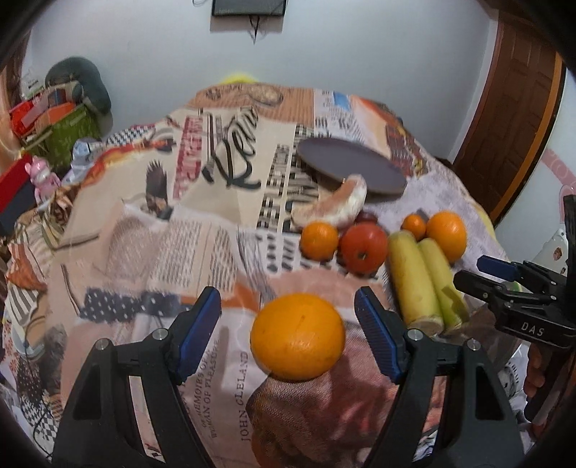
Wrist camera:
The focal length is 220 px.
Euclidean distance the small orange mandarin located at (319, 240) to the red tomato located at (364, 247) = 42 mm.
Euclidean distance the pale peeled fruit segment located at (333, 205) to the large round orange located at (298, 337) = 163 mm.
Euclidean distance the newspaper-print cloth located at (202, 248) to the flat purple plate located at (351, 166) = 277 mm.
